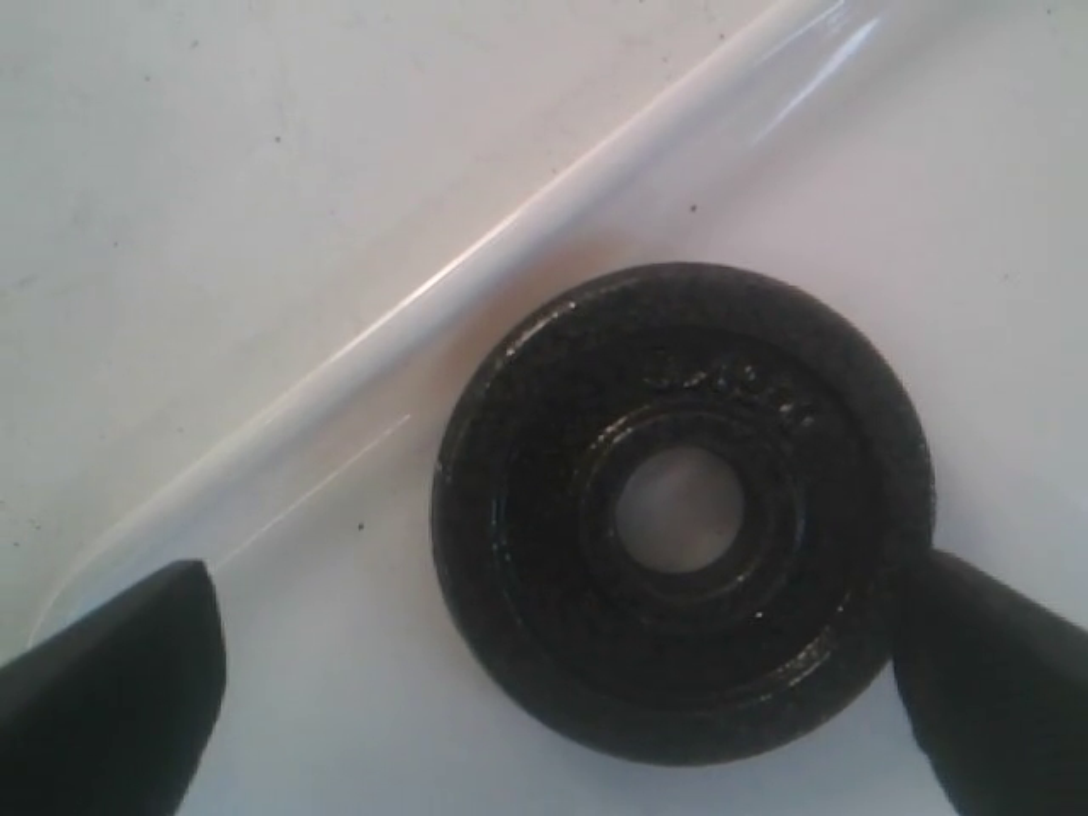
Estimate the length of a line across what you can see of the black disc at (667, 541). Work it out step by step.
Physical span ≈ 8.2 cm
Endpoints: (590, 746), (766, 280)
Span in the image = √((766 − 590)² + (746 − 280)²) = 498 px
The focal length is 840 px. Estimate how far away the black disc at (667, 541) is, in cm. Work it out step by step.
Distance from the camera = focal length × physical span / span in the image = 840 × 8.2 / 498 = 13.8 cm
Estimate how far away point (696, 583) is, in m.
0.146
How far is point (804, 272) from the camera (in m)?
0.160
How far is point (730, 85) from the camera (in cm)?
15.5
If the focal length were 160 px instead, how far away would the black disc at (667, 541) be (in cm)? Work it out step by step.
Distance from the camera = focal length × physical span / span in the image = 160 × 8.2 / 498 = 2.6 cm
